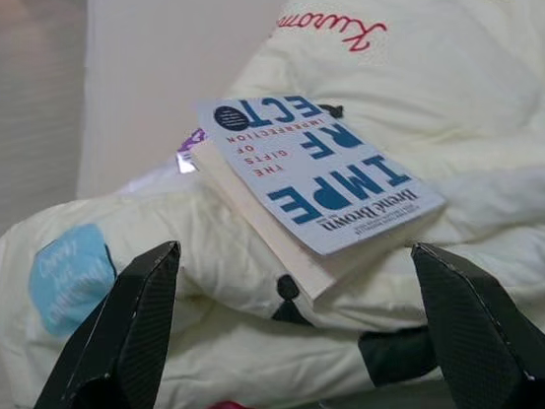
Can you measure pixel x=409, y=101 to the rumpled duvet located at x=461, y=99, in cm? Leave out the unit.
5.1
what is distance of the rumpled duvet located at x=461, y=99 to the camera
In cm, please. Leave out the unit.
38.5
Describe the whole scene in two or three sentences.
A paperback titled The Gifts of Imperfection rests on crumpled cream bedding printed with black shapes, a light blue patch and red lettering, and the cover appears upside down or tilted in places. Two black, textured gripper fingers come in from the lower left and lower right, on either side of the book. A plain pale surface and a greyish area are visible at the upper left.
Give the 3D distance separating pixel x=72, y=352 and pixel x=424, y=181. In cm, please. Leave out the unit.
29.5
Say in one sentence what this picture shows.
A paperback by Brené Brown with a pale cover and blue lettering lies on rumpled cream bedding, with two black gripper fingers reaching in from the bottom of the view.
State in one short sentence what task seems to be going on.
The gripper seems to be approaching the book on the bedding, perhaps to pick it up.
